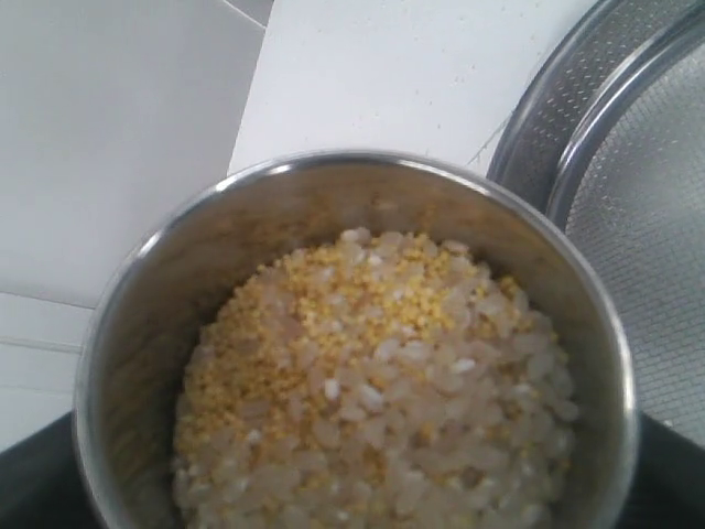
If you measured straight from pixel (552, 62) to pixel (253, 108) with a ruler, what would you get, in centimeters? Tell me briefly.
About 32.3 cm.
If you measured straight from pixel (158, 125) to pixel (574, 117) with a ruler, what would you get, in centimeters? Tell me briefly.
About 73.6 cm.
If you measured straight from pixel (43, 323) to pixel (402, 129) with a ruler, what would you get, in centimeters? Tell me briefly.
About 65.3 cm.
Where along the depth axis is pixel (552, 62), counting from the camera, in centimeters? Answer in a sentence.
That's 19.7 cm.
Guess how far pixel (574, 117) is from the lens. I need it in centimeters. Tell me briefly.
21.5 cm or so.
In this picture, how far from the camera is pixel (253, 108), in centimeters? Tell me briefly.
About 47.4 cm from the camera.
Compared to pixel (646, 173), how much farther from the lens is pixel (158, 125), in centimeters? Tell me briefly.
Approximately 61.2 cm.
